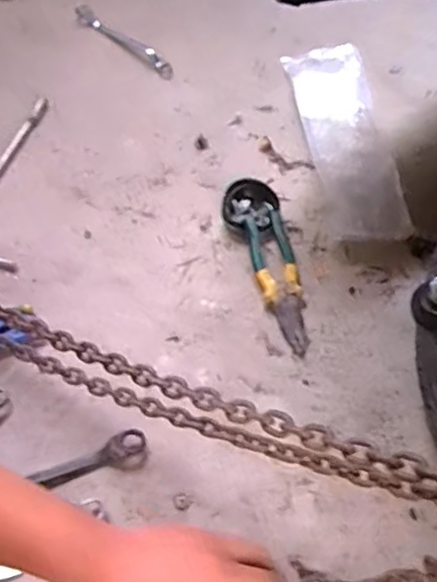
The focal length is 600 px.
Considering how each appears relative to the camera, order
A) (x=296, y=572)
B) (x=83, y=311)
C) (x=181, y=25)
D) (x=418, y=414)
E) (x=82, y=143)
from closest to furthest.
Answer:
(x=296, y=572) → (x=418, y=414) → (x=83, y=311) → (x=82, y=143) → (x=181, y=25)

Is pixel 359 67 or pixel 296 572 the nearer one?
pixel 296 572

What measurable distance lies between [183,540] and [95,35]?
3.041 ft

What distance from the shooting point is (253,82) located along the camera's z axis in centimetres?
100.4

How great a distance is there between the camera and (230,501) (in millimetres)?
629

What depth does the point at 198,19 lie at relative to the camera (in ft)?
3.983

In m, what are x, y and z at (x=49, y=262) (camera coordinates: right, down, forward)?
(-0.220, -0.036, 0.806)

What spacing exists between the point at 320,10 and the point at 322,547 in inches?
36.95

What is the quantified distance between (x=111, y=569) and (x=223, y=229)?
521 mm

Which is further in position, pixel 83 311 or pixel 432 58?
pixel 432 58

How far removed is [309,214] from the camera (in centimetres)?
85.3

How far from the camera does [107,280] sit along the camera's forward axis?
79.3 cm

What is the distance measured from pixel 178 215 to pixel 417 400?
0.403 metres

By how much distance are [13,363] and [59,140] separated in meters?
0.372

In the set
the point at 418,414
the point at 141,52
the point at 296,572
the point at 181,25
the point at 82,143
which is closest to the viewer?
the point at 296,572

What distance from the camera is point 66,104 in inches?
38.23

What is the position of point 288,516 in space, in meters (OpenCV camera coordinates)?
(0.075, 0.242, 0.620)

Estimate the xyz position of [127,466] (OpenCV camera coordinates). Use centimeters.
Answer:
(-10.0, 19.3, 64.8)

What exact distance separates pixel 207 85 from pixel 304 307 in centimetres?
45.6

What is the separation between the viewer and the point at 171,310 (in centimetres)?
76.6

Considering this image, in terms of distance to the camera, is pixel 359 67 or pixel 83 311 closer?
pixel 83 311

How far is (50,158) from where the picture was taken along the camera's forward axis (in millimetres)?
913

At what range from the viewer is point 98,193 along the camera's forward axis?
0.871 metres
